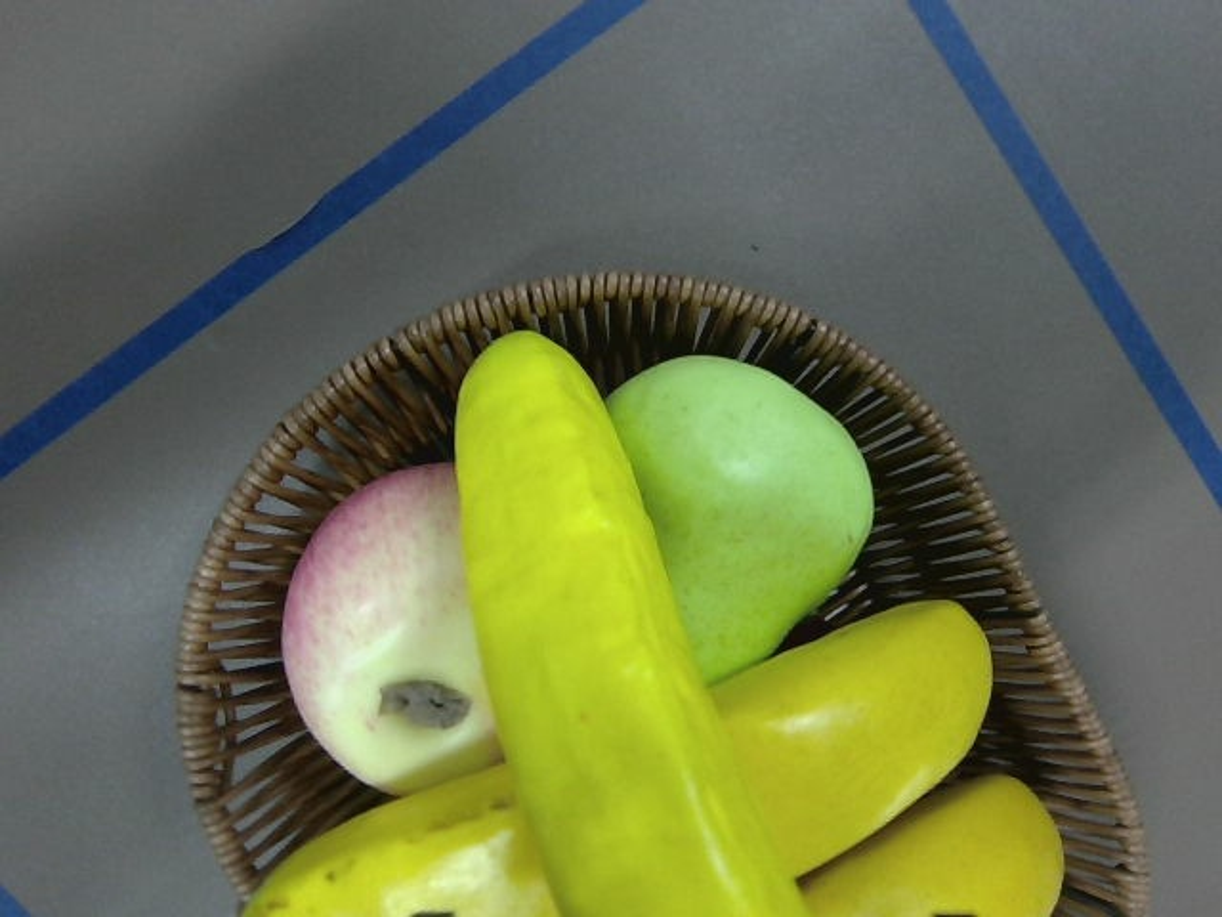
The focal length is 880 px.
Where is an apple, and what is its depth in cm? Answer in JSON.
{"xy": [384, 673], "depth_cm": 19.7}
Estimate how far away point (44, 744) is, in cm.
27.3
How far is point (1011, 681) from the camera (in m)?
0.264
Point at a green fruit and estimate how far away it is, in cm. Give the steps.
Pixel: (753, 482)
Edges: (709, 356), (799, 616)
Size in pixels = √((799 − 709)² + (616 − 356)²) = 275 px
Physical size ≈ 6.7 cm
Depth = focal length × physical size ÷ size in pixels = 880 × 6.7 ÷ 275 = 21.4 cm
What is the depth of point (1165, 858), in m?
0.308
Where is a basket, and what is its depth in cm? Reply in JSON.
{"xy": [270, 791], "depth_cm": 23.6}
